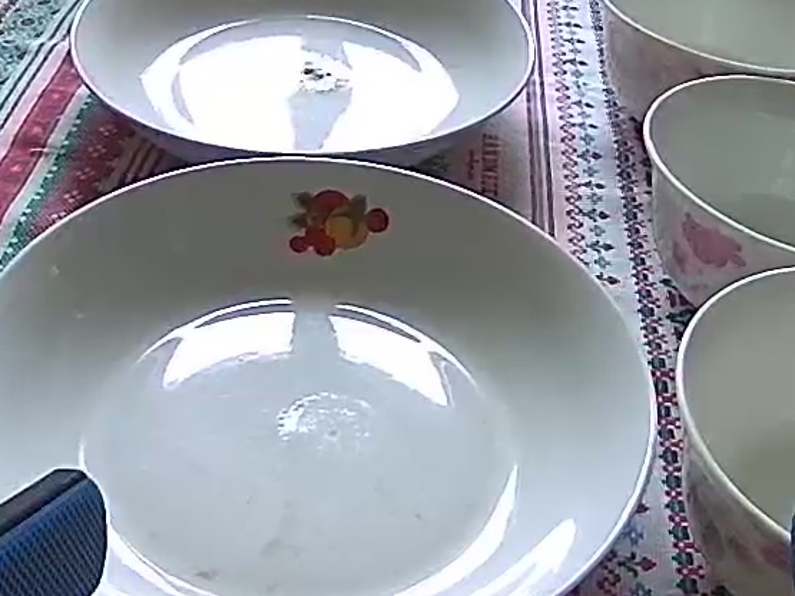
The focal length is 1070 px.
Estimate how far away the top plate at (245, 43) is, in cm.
41.7
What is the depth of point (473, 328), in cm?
31.2
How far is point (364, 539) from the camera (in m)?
0.256
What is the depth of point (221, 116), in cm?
40.1
